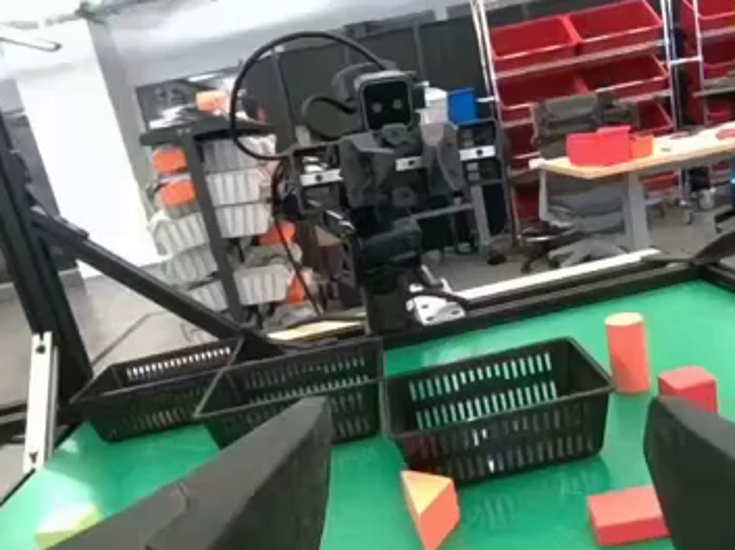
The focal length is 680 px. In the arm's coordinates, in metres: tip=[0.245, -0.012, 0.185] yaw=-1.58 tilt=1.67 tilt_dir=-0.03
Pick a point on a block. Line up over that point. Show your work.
Block: at (625, 509)
Going straight down, the gripper lands: below the image
Offset right in the image ≈ 0.065 m
Offset up in the image ≈ 0.224 m
Image right, in the arm's axes = (cos(yaw), sin(yaw)) = (cos(-1.58), sin(-1.58)) = (-0.009, -1.000)
Image up, in the arm's axes = (-sin(yaw), cos(yaw)) = (1.000, -0.009)
Move = offset right × image right + offset up × image up = 0.065 × (-0.009, -1.000) + 0.224 × (1.000, -0.009) = (0.223, -0.067) m
Target = tip + move = (0.245, -0.012) + (0.223, -0.067) = (0.468, -0.079) m
Length of the move = √(0.223² + (-0.067)²) = 0.233 m
Lined up before the move (within 0.02 m)? 0.233 ≥ 0.02, so no
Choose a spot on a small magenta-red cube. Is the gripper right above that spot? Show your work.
Small magenta-red cube: at (686, 380)
Going straight down, the gripper lands: below the image
Offset right in the image ≈ 0.142 m
Offset up in the image ≈ 0.337 m
Image right, in the arm's axes = (cos(yaw), sin(yaw)) = (cos(-1.58), sin(-1.58)) = (-0.009, -1.000)
Image up, in the arm's axes = (-sin(yaw), cos(yaw)) = (1.000, -0.009)
Move = offset right × image right + offset up × image up = 0.142 × (-0.009, -1.000) + 0.337 × (1.000, -0.009) = (0.336, -0.145) m
Target = tip + move = (0.245, -0.012) + (0.336, -0.145) = (0.581, -0.157) m
Length of the move = √(0.336² + (-0.145)²) = 0.366 m
Lined up (within 0.02 m)? 0.366 ≥ 0.02, so no
